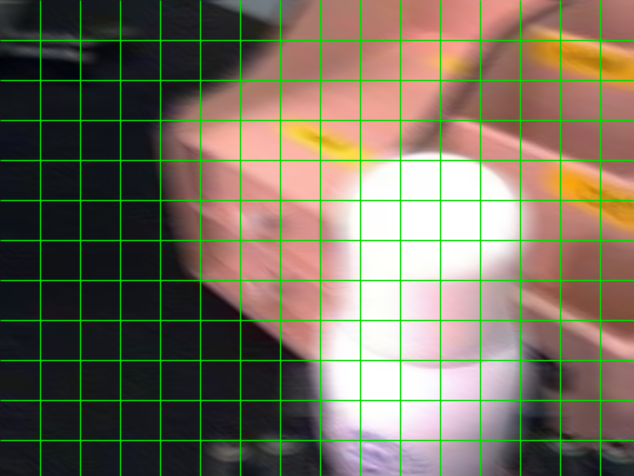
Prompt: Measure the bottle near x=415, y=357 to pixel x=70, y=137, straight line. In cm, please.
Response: 45 centimetres.

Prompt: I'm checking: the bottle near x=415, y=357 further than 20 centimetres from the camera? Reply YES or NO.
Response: NO.

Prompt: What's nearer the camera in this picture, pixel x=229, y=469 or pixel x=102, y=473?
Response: Pixel x=229, y=469.

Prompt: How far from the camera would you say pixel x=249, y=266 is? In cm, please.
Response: 36 centimetres.

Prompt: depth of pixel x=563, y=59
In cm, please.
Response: 30 centimetres.

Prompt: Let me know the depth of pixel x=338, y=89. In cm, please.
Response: 37 centimetres.

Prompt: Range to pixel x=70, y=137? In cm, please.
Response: 52 centimetres.

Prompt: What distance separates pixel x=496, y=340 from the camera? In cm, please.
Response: 13 centimetres.

